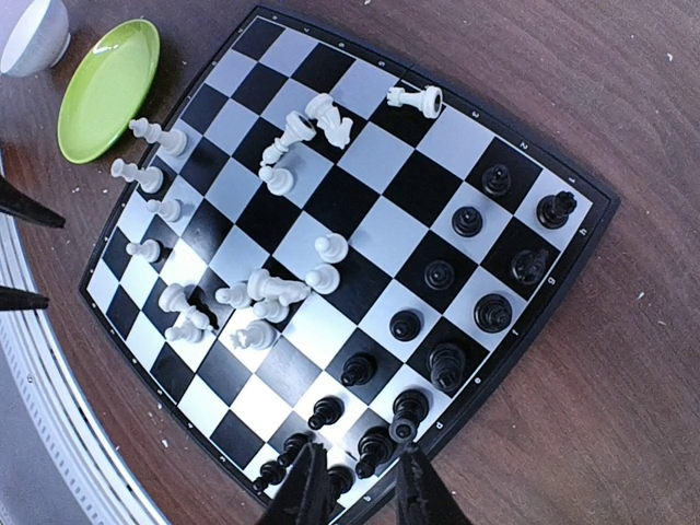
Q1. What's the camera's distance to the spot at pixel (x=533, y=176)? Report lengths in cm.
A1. The camera is 17.7 centimeters from the spot at pixel (x=533, y=176).

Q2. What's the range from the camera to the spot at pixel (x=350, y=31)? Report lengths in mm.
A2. Close to 226 millimeters.

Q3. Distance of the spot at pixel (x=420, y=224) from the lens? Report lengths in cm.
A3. The depth is 19.0 centimeters.

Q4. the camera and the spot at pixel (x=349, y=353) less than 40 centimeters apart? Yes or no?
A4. yes

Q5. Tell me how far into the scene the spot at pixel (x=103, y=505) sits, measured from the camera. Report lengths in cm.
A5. The spot at pixel (x=103, y=505) sits about 25.6 centimeters away.

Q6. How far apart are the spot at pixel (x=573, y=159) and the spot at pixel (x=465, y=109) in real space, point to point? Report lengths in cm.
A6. It's about 7.1 centimeters.

